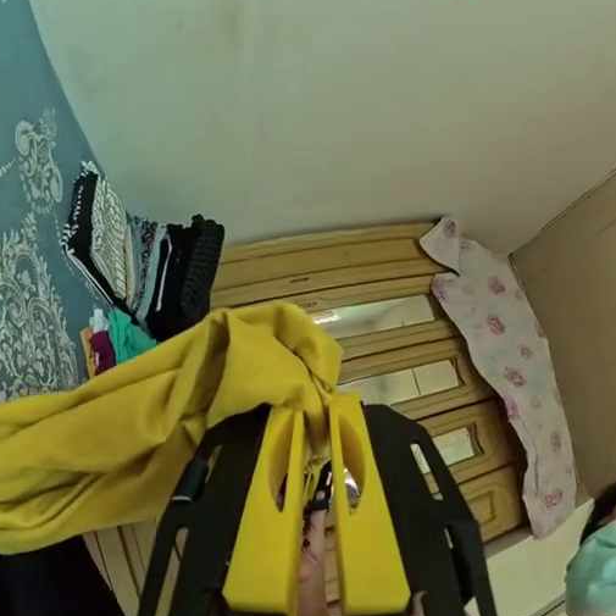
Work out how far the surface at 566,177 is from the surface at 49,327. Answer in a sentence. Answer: The surface at 49,327 lies at a distance from the surface at 566,177 of about 2.5 m.
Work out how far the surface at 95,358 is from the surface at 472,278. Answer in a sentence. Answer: The surface at 472,278 lies at a distance from the surface at 95,358 of about 1.9 m.
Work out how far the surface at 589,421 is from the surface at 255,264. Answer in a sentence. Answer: The surface at 255,264 lies at a distance from the surface at 589,421 of about 2.2 m.
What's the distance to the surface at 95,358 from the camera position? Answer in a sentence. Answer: The distance between the lens and the surface at 95,358 is 0.8 m.
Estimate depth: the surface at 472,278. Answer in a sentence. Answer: The surface at 472,278 is at a depth of 1.9 m.
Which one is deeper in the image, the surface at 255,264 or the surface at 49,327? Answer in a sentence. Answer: Comparing how far the surface at 49,327 and the surface at 255,264 are from the camera, the farther is the surface at 255,264.
